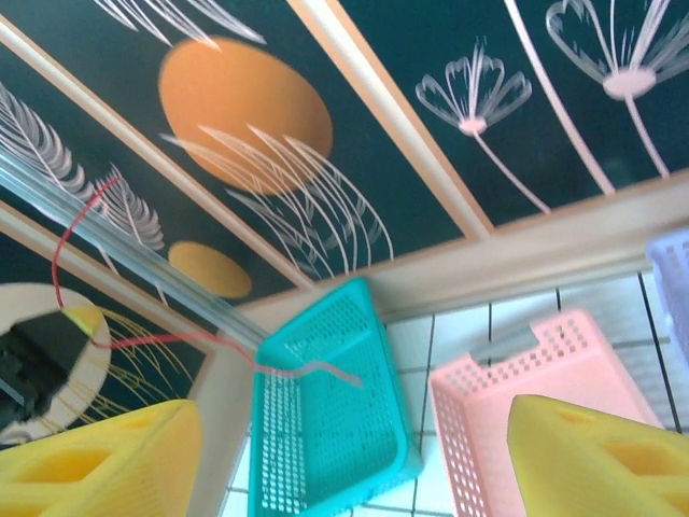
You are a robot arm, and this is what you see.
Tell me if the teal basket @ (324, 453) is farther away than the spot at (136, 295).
Nope
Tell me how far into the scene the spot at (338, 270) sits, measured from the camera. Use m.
That's 0.757 m.
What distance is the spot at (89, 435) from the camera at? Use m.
Looks like 0.073 m.
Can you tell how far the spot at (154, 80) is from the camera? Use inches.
Depth: 20.6 in.
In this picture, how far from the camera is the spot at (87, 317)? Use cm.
Estimated at 38.0 cm.
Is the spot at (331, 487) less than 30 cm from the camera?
Nope
